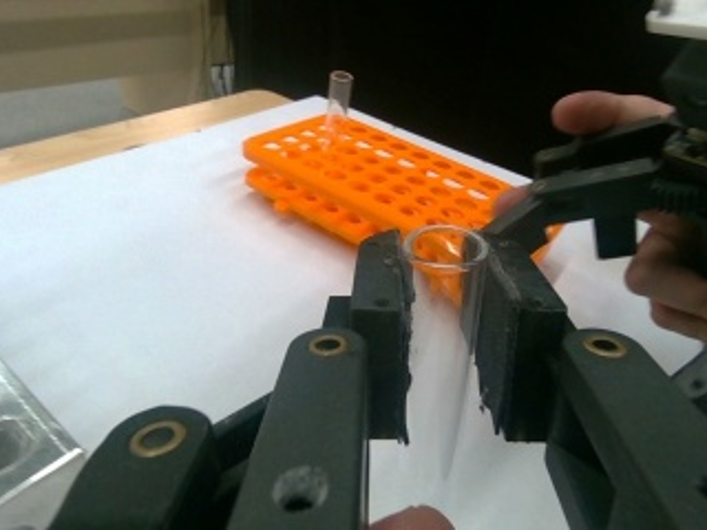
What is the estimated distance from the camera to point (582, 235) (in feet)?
1.418

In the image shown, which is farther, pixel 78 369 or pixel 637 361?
pixel 78 369

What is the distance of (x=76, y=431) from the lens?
230 millimetres

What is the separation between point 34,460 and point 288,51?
4.819 ft

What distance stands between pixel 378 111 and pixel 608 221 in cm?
122.2

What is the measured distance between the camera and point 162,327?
288 mm

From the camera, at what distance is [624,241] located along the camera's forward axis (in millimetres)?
206

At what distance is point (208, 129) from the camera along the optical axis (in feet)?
1.699

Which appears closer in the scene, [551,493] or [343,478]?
[343,478]

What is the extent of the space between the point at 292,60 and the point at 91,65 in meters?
0.646

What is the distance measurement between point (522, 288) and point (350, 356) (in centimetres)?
3.5

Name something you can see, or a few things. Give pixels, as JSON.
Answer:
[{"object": "clear glass test tube", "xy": [445, 332]}]

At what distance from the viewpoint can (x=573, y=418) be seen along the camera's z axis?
74 millimetres

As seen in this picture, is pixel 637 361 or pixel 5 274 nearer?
pixel 637 361

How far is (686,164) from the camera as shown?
0.176m

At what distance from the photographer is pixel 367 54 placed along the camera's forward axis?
129.8cm

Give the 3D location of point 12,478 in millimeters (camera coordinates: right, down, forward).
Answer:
(-95, 60, 140)

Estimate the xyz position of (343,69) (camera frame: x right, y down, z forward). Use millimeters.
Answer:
(-27, -563, 1383)
